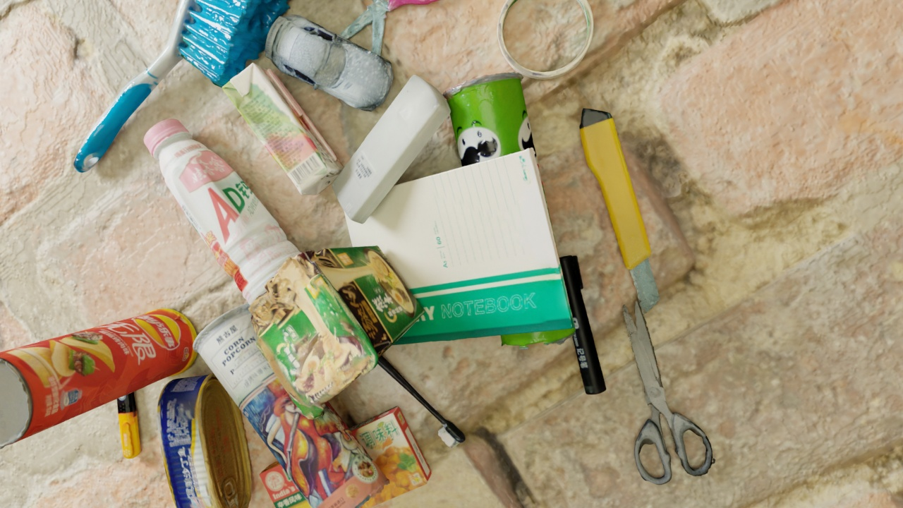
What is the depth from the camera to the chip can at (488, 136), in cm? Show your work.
Opposite edges: (480, 77), (535, 344)
Actual span parallel to the image plane ≈ 24.2 cm
Apparent span = √((535 - 480)² + (344 - 77)²) = 273 px
Focal length ≈ 650 px
Depth = focal length · actual span / apparent span = 650 · 24.2 / 273 = 57.6 cm
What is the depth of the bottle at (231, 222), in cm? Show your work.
Opposite edges: (157, 123), (272, 277)
Actual span parallel to the image plane ≈ 18.4 cm
Apparent span = √((272 - 157)² + (277 - 123)²) = 192 px
Depth = focal length · actual span / apparent span = 650 · 18.4 / 192 = 62.3 cm
